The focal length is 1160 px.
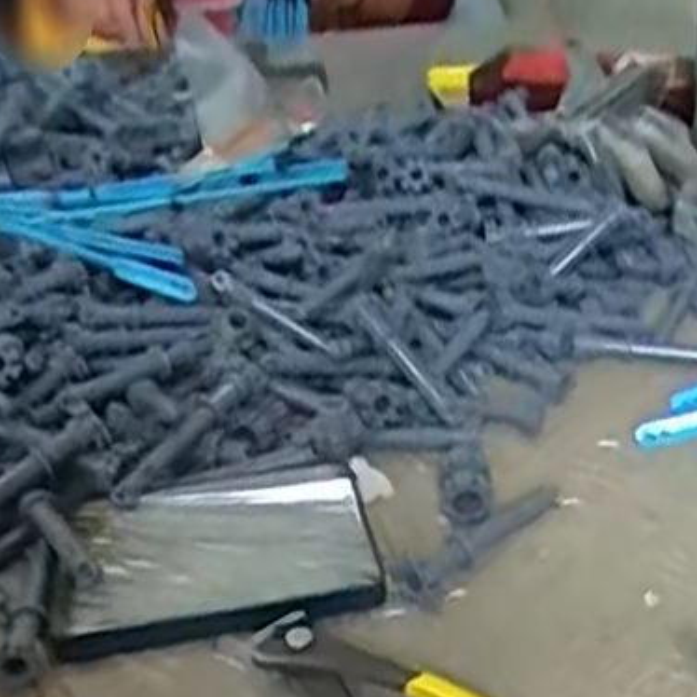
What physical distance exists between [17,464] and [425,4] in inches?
46.28

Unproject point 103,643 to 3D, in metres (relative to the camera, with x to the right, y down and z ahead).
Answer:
(-0.091, 0.110, 0.433)

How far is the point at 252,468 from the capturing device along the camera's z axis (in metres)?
0.53

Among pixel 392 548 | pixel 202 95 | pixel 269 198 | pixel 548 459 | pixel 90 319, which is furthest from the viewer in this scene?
pixel 202 95

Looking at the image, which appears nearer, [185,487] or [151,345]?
[185,487]

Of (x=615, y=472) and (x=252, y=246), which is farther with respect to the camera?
(x=252, y=246)

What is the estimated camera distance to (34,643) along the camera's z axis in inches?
16.60

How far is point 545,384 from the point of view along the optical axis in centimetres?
56.8

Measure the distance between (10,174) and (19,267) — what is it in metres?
0.17

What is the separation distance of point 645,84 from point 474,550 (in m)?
0.41

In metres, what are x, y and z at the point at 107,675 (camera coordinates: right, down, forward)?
(-0.088, 0.120, 0.425)

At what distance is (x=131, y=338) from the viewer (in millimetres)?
607

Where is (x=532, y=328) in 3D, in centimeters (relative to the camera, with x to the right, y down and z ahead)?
(9.8, -1.0, 61.5)

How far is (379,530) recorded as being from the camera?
0.49 metres

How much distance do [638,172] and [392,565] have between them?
0.36 m

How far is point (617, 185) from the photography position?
2.215 ft

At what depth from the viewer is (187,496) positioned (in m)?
0.51

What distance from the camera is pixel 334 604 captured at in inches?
17.39

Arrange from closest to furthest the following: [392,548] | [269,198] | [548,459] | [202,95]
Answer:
[392,548]
[548,459]
[269,198]
[202,95]

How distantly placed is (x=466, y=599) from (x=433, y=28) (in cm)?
124.1

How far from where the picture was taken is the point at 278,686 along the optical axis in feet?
1.34

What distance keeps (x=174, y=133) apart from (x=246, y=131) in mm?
109
